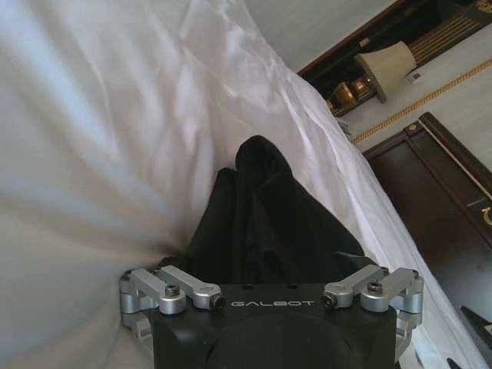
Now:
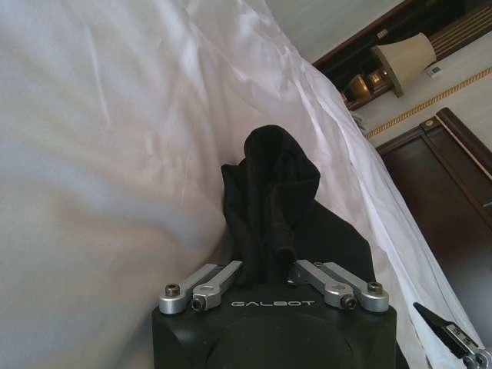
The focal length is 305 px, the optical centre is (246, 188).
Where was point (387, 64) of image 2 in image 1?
[370, 72]
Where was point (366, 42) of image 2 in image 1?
[349, 50]
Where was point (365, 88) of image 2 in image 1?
[350, 95]
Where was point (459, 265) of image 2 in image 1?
[447, 264]
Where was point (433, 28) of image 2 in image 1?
[412, 36]
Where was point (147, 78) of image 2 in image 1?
[150, 104]
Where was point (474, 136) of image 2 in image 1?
[455, 139]
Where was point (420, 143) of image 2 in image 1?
[404, 147]
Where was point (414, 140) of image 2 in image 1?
[399, 144]
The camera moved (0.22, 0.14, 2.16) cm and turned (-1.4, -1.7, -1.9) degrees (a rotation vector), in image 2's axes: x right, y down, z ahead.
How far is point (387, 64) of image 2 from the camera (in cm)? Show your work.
Same point in image 1: (370, 72)
Lens distortion: small
Corrected for the turn = (370, 72) rotated by (1.4, 1.7, 1.9) degrees = (386, 66)
Disparity in y = 66 − 64 = 2 px, too small to triangulate
Depth by eye ≈ 215.2 cm
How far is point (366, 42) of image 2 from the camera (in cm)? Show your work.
Same point in image 1: (349, 50)
Lens distortion: small
Corrected for the turn = (349, 50) rotated by (1.4, 1.7, 1.9) degrees = (365, 43)
Disparity in x = 365 − 366 = -1 px, too small to triangulate
Depth by eye ≈ 317.4 cm
